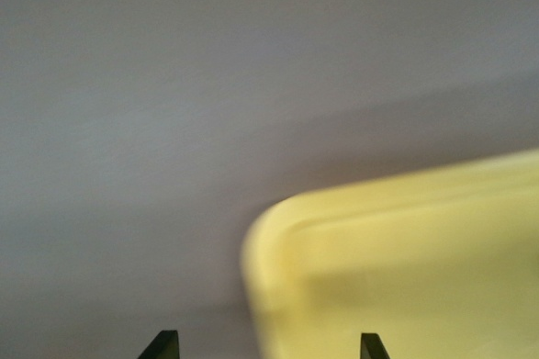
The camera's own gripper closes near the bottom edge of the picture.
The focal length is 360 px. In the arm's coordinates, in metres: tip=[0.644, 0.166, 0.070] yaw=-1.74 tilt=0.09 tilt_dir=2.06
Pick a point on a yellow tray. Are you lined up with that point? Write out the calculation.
Yellow tray: pixel (455, 261)
Where the gripper would land: (284, 297)
Gap right in the picture ≈ 0.108 m
Gap up in the picture ≈ 0.019 m
Picture right, in the arm's axes = (cos(yaw), sin(yaw)) = (cos(-1.74), sin(-1.74)) = (-0.168, -0.986)
Picture up, in the arm's axes = (-sin(yaw), cos(yaw)) = (0.986, -0.168)
Move = gap right · picture right + gap up · picture up = 0.108 · (-0.168, -0.986) + 0.019 · (0.986, -0.168) = (0.001, -0.110) m
Goal = tip + move = (0.644, 0.166) + (0.001, -0.110) = (0.645, 0.056) m
Length of the move = √(0.001² + (-0.110)²) = 0.110 m
Lined up (within 0.02 m)? 0.110 ≥ 0.02, so no
